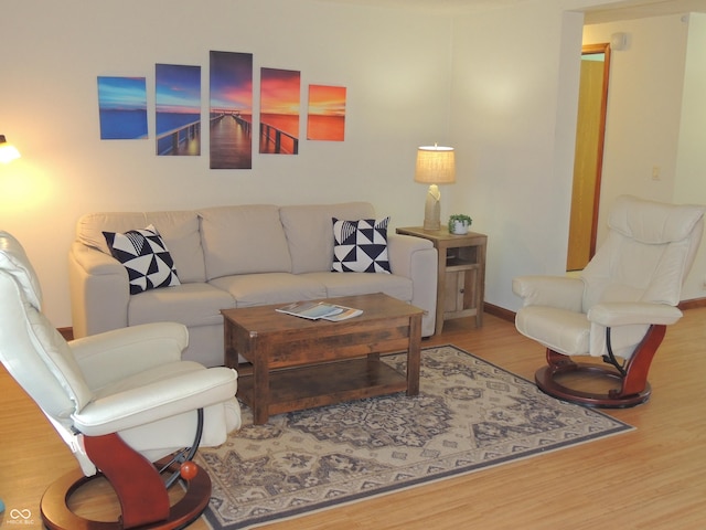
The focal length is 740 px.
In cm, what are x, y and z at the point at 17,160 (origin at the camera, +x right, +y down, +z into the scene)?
(-215, -67, 475)

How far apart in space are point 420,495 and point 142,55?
3460 millimetres

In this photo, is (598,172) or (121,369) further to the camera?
(598,172)

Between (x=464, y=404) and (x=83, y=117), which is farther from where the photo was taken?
(x=83, y=117)

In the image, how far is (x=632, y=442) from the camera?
362cm

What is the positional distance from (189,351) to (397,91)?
2.83 m

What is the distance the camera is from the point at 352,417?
12.5 feet

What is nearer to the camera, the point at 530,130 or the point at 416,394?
the point at 416,394

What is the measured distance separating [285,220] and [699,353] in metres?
2.99

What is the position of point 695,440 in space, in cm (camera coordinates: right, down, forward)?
(169, 86, 365)

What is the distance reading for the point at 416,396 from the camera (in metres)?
4.13

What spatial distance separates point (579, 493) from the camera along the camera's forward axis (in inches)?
122

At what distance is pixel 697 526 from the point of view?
113 inches

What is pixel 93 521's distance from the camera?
273 cm

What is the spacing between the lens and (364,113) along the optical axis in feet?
19.3

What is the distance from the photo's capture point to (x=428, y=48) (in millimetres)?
6035

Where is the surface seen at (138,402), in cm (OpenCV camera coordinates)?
(-72, 46, 251)

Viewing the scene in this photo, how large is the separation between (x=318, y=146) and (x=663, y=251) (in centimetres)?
267

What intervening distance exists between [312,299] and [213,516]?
1.98m

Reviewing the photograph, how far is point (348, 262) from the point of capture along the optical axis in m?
5.16

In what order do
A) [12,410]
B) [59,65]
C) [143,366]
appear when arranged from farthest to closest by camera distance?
[59,65] → [12,410] → [143,366]

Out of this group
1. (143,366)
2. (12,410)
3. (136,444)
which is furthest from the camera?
(12,410)

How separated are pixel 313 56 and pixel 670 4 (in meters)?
2.60
